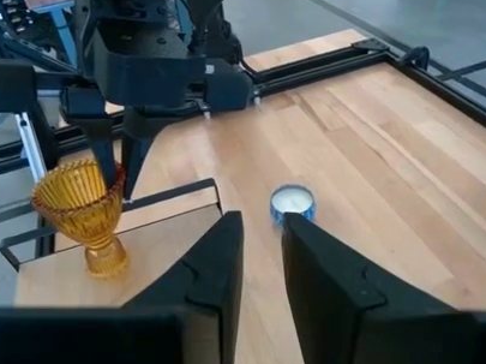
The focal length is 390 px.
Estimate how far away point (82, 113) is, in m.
0.253
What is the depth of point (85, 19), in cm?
23.9
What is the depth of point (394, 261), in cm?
48.2
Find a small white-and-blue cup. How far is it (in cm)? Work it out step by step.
Location: (292, 202)
Opposite edges: (270, 208), (314, 199)
Size in the image = sqrt((314 - 270)^2 + (208 - 199)^2) = 45 px
Actual size: about 6.1 cm
Distance = focal length * actual size / size in the image = 390 * 6.1 / 45 = 52.9 cm
